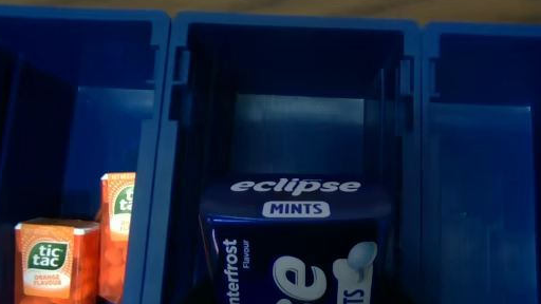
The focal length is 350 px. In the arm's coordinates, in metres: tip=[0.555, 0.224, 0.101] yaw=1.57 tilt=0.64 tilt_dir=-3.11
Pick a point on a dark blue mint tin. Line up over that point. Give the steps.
Dark blue mint tin: at (296, 258)
Going straight down, the gripper lands at: (305, 266)
Offset right in the picture ≈ -0.001 m
Offset up in the picture ≈ 0.007 m
Picture right, in the arm's axes = (cos(yaw), sin(yaw)) = (cos(1.57), sin(1.57)) = (0.001, 1.000)
Picture up, in the arm's axes = (-sin(yaw), cos(yaw)) = (-1.000, 0.001)
Move = offset right · picture right + offset up · picture up = -0.001 · (0.001, 1.000) + 0.007 · (-1.000, 0.001) = (-0.007, -0.001) m
Goal = tip + move = (0.555, 0.224) + (-0.007, -0.001) = (0.548, 0.223) m
Distance to move = √((-0.007)² + (-0.001)²) = 0.007 m
Lined up before moving (within 0.02 m)? 0.007 < 0.02, so yes
